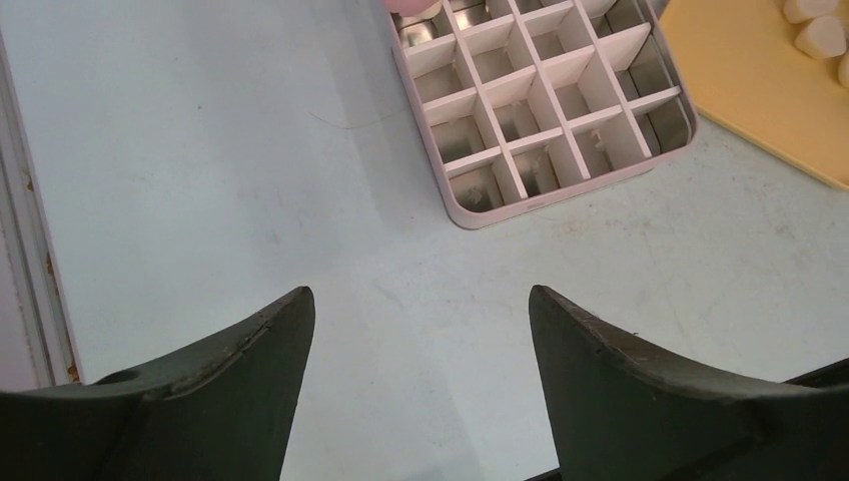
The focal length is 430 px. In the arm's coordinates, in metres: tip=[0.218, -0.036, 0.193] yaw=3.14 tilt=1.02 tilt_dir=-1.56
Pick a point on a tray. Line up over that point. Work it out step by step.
Tray: at (550, 99)
Where the gripper would land: (428, 297)
Error right in the image ~ 0.087 m
Error up in the image ~ 0.137 m
Image right, in the arm's axes = (cos(yaw), sin(yaw)) = (cos(3.14), sin(3.14)) = (-1.000, 0.002)
Image up, in the arm's axes = (-sin(yaw), cos(yaw)) = (-0.002, -1.000)
Move = error right * image right + error up * image up = 0.087 * (-1.000, 0.002) + 0.137 * (-0.002, -1.000) = (-0.087, -0.137) m
Target = tip + move = (0.218, -0.036) + (-0.087, -0.137) = (0.131, -0.173) m
Length of the move = sqrt((-0.087)**2 + (-0.137)**2) = 0.162 m
Lined up to begin with (within 0.02 m)? 0.162 >= 0.02, so no
